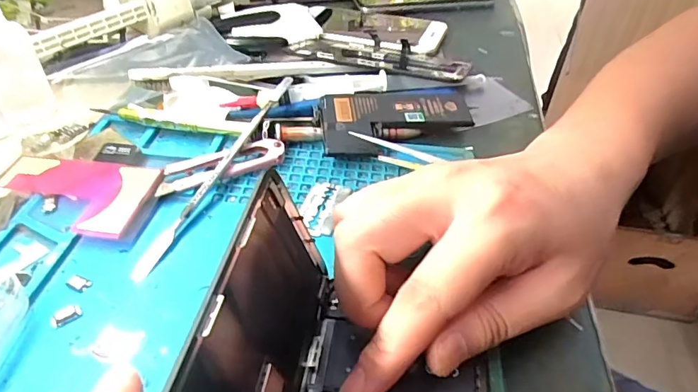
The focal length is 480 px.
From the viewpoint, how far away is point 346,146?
0.949ft

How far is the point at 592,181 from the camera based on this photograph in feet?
0.685

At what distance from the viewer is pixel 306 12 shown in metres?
0.455

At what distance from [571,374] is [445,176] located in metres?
0.095

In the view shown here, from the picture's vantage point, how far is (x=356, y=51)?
1.377ft

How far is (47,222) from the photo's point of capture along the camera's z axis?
249 mm

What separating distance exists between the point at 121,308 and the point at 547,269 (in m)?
0.181

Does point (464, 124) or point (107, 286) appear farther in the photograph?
point (464, 124)

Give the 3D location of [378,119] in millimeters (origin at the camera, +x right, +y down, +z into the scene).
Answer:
(19, -48, 310)

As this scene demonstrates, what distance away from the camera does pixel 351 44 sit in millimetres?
422

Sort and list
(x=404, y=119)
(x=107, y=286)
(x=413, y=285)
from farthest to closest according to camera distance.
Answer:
(x=404, y=119), (x=107, y=286), (x=413, y=285)

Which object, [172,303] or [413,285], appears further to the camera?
[172,303]

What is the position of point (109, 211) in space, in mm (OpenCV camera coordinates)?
(-126, 8, 248)

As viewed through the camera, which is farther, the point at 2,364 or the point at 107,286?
the point at 107,286

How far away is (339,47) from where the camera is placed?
42.3cm

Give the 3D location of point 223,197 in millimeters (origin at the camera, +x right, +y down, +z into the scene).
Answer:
(-72, 1, 272)

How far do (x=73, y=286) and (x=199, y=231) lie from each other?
6.4cm

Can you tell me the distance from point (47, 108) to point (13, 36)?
2.04 inches

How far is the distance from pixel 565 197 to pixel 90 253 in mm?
221

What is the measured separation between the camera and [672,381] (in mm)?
1042

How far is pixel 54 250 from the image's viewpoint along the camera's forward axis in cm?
23.3

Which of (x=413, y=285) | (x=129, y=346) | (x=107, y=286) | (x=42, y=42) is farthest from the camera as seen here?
(x=42, y=42)
